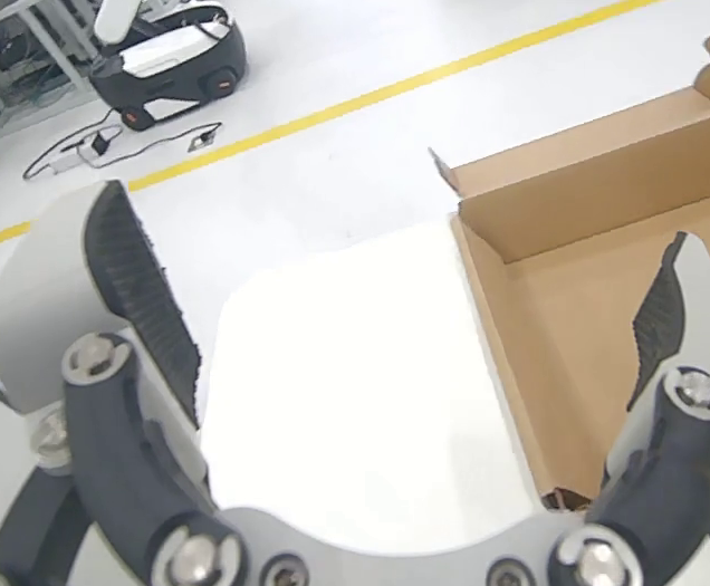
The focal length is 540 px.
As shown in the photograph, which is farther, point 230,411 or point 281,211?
point 281,211

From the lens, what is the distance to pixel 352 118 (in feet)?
6.463

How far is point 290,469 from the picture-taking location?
0.395 m

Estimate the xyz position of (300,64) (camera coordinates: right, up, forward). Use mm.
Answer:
(-260, 1070, 2409)

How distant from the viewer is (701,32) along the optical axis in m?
1.548

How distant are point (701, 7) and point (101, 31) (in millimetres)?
2484

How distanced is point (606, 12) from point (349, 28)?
3.983 feet

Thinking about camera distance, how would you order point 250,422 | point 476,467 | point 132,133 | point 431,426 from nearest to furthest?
1. point 476,467
2. point 431,426
3. point 250,422
4. point 132,133

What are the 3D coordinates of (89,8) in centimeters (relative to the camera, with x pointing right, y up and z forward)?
(-162.4, 171.4, 309.0)

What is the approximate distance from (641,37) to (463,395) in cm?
181.6

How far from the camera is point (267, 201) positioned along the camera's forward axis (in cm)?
183.8

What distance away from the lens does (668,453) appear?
7.4cm

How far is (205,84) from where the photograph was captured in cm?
242.3

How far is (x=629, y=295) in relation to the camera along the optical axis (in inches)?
14.51

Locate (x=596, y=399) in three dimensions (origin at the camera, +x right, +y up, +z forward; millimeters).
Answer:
(152, -67, 336)

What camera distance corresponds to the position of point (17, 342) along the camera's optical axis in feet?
0.273

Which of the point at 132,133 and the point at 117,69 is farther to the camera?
the point at 132,133

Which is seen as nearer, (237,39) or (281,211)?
(281,211)

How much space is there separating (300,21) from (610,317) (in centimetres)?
283.2

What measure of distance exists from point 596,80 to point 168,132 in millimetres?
1857

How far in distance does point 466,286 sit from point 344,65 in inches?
81.99

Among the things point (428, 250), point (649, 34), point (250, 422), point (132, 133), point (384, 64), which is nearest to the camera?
point (250, 422)

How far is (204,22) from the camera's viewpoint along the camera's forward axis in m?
2.422
